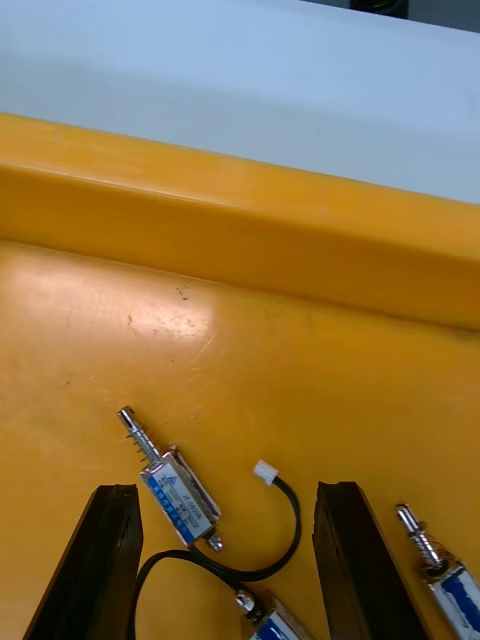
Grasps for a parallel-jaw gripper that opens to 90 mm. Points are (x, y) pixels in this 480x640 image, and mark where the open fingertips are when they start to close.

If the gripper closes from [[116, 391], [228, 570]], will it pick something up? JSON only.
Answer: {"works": true}

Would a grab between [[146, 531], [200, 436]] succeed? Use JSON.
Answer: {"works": true}

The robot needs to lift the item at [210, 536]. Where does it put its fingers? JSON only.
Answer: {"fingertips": [[132, 506], [211, 447]]}

